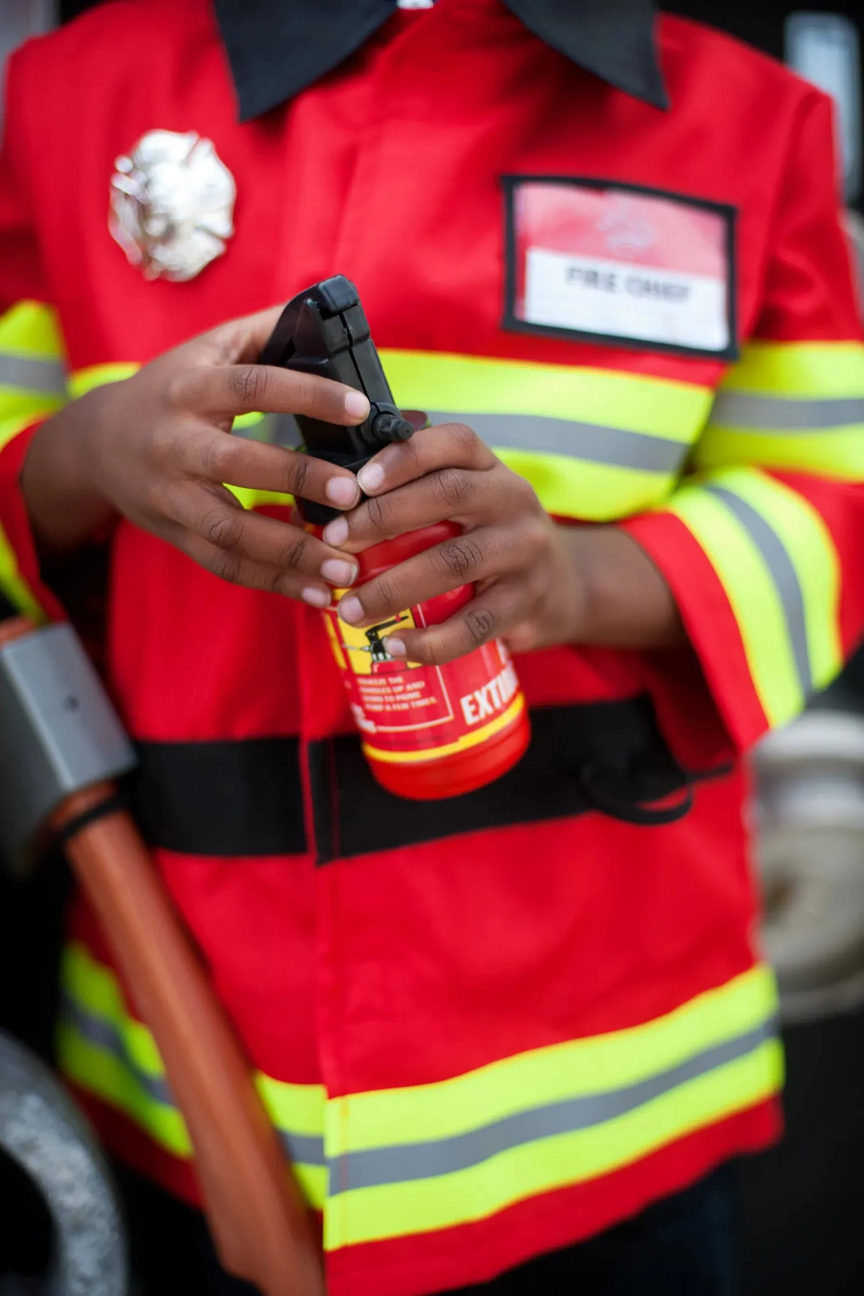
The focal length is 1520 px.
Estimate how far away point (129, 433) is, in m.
0.623
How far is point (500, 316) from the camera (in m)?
0.692
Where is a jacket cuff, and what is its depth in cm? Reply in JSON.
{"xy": [702, 632], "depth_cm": 71.0}
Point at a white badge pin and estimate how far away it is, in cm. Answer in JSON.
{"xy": [171, 205], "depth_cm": 68.2}
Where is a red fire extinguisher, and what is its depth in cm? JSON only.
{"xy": [377, 683], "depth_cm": 61.5}
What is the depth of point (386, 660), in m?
0.608
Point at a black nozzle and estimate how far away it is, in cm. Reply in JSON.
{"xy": [343, 360], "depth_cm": 57.5}
